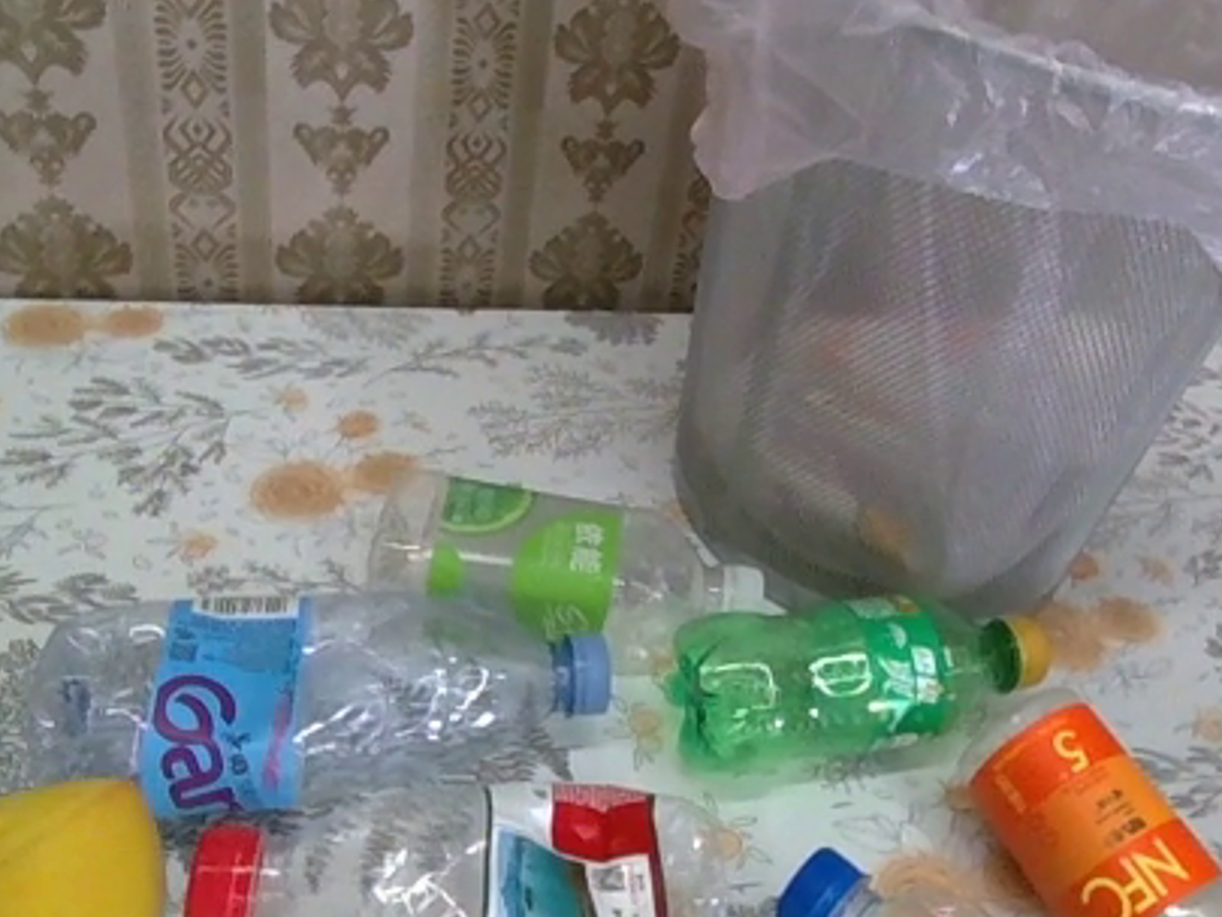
To shift a zoomed-in viewing window from the orange NFC bottle at pixel (1114, 864) over to the blue cap at pixel (825, 879), would the window move right or left?
=> left
If the photo were cut vertically halfway between the blue cap at pixel (825, 879) and the orange NFC bottle at pixel (1114, 864), would the orange NFC bottle at pixel (1114, 864) be on the right or left piece?
=> right
